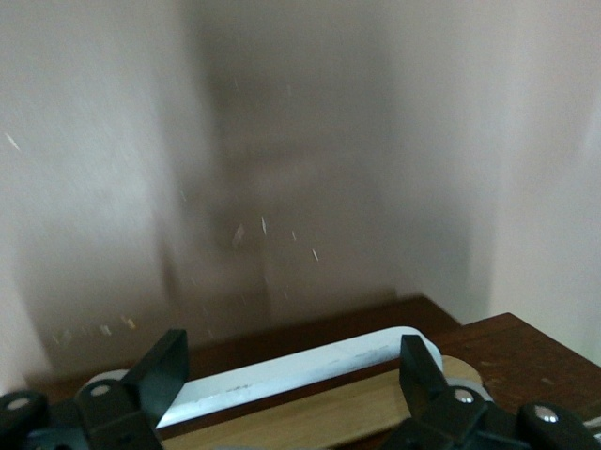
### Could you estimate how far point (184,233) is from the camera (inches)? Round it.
The distance between the lens and point (184,233) is 11 in.

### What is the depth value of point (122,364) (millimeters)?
The depth of point (122,364) is 284 mm.

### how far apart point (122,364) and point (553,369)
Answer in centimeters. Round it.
The direct distance between point (122,364) and point (553,369) works out to 31 cm.

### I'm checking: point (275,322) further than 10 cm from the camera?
Yep

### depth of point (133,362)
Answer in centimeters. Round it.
Looking through the camera, point (133,362) is about 29 cm away.

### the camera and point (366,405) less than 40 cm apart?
Yep

